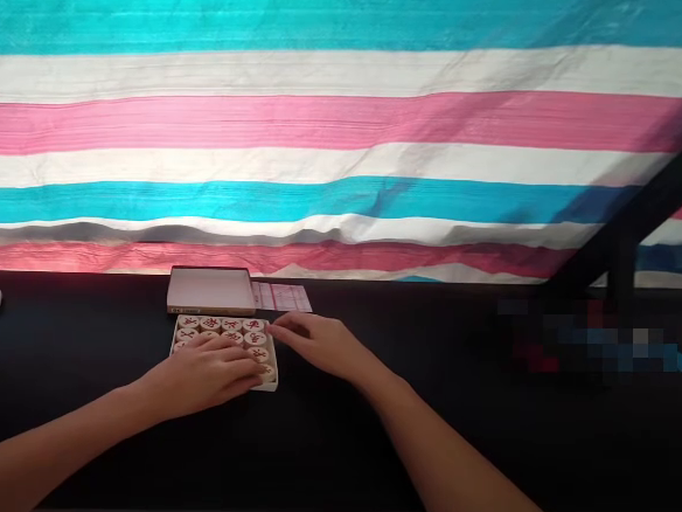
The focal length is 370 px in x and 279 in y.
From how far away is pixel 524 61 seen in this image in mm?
523

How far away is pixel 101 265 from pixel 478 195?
549 millimetres

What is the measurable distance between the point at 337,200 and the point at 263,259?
0.510ft

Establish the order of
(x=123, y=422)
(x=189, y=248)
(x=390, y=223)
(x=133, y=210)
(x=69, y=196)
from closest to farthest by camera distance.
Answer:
(x=123, y=422) < (x=69, y=196) < (x=133, y=210) < (x=189, y=248) < (x=390, y=223)

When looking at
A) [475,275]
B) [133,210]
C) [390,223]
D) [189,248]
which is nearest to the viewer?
[133,210]

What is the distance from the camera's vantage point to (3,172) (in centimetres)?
33.3

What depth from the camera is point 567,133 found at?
56.9 cm

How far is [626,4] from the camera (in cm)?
50.5

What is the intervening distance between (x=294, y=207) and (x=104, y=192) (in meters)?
0.266

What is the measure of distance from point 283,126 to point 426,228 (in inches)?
11.32

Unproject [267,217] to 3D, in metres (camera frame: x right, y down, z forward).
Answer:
(-0.100, -0.074, 0.539)

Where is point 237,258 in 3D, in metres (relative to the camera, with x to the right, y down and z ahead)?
(-0.151, 0.003, 0.566)

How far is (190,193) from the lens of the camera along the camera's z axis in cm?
46.4

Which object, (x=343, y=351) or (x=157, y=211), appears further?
(x=157, y=211)

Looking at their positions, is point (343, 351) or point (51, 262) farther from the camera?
point (51, 262)

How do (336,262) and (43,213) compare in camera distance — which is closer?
(43,213)

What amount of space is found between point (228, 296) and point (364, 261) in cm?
24.4

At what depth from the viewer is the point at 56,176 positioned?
36.9cm

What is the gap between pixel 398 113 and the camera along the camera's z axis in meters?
0.492

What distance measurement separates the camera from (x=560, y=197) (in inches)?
25.81

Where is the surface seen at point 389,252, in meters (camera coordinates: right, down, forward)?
(0.067, -0.008, 0.658)

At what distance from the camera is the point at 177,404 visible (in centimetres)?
29.2

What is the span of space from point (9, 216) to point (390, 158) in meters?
0.528
